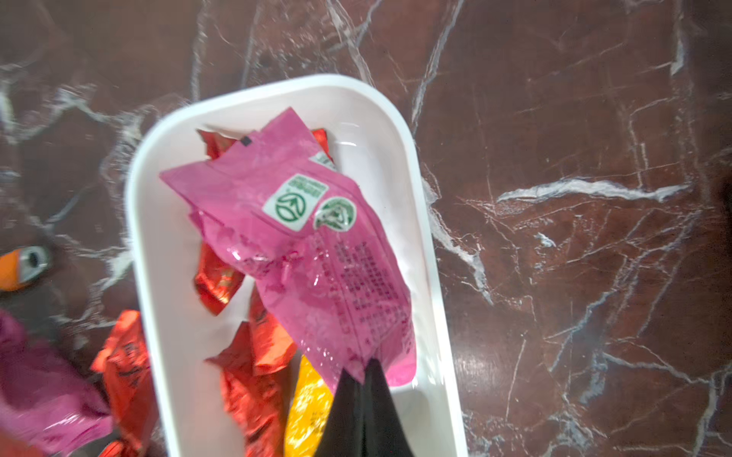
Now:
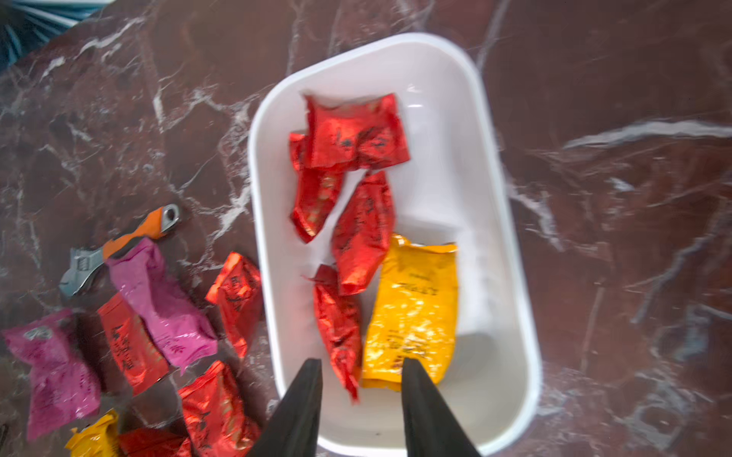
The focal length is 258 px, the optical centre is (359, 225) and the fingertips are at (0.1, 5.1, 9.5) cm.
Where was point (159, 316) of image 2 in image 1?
[15, 409]
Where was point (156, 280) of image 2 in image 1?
[12, 354]
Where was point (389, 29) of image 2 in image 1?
[320, 45]
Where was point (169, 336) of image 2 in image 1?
[34, 429]
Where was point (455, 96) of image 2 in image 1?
[388, 141]
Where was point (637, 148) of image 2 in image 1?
[560, 204]
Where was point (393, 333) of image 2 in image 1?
[317, 416]
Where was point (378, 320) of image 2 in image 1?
[301, 403]
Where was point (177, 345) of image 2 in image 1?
[50, 435]
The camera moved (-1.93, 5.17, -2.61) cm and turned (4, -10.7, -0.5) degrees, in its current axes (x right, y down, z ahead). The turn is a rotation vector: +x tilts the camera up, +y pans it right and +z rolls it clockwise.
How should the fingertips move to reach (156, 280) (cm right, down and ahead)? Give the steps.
In image 1: (12, 354)
Lens distortion: small
With the camera's turn undone = (12, 354) rotated by (-4, 10.7, 0.5) degrees = (112, 347)
Parallax in y = 347 − 280 = 67 px
Pixels from centre = 347 − 225 = 122 px
Depth = (focal length × move down − pixels from centre × move ahead) ÷ parallax = (258 × 5.17 − 122 × (-2.61)) ÷ 67 = (1333.86 − (-318.42)) ÷ 67 = 1652.28 ÷ 67 = 24.7 cm
Right of the camera ≈ -19.5 cm
Down from the camera ≈ 4.9 cm
From the fingertips = (right, down, depth) − fingertips = (-19.5, 4.9, 24.7) − (0.1, 5.1, 9.5) = (-19.6, -0.2, 15.2) cm
Between the fingers? no
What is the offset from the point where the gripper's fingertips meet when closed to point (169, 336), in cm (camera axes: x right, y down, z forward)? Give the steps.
In image 1: (34, 429)
Lens distortion: small
With the camera's turn undone = (34, 429) rotated by (-4, 10.7, 0.5) degrees = (122, 415)
Parallax in y = 415 − 336 = 79 px
Pixels from centre = 415 − 225 = 190 px
Depth = (focal length × move down − pixels from centre × move ahead) ÷ parallax = (258 × 5.17 − 190 × (-2.61)) ÷ 79 = (1333.86 − (-495.9)) ÷ 79 = 1829.76 ÷ 79 = 23.2 cm
Right of the camera ≈ -17.2 cm
Down from the camera ≈ 9.4 cm
From the fingertips = (right, down, depth) − fingertips = (-17.2, 9.4, 23.2) − (0.1, 5.1, 9.5) = (-17.3, 4.3, 13.7) cm
Between the fingers? no
